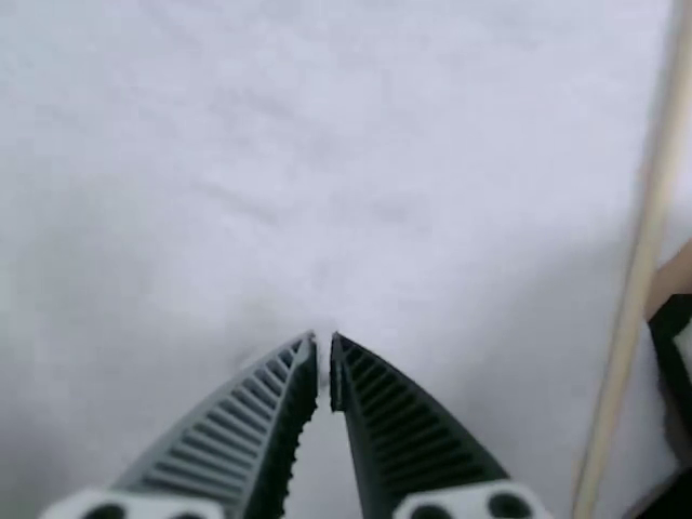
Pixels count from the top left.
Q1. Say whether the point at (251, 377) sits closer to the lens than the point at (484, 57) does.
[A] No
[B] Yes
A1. [B] Yes

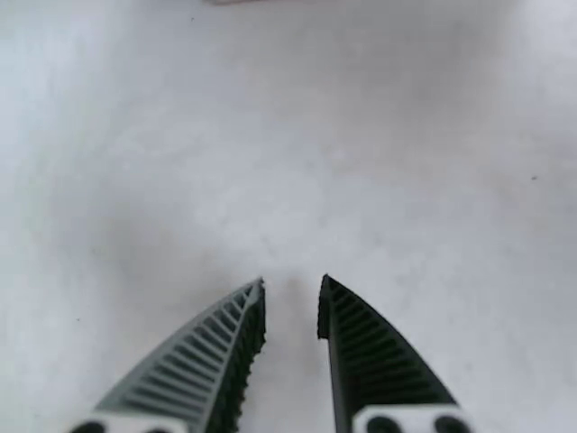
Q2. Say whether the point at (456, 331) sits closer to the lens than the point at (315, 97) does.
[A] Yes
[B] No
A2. [A] Yes

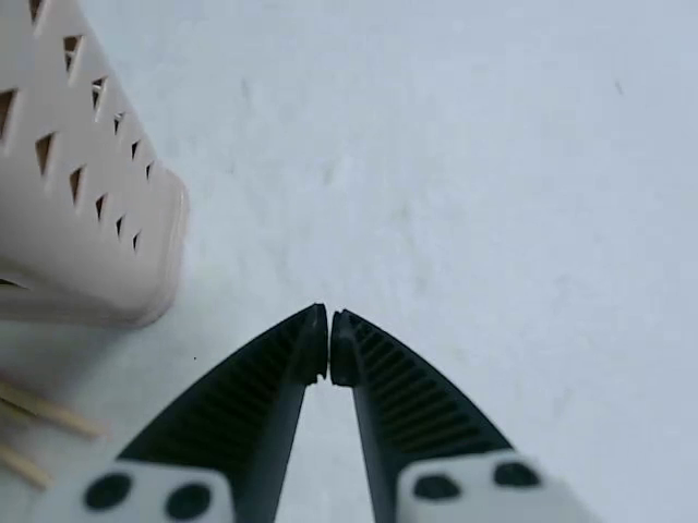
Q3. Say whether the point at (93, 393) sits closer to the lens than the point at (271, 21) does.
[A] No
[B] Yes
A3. [B] Yes

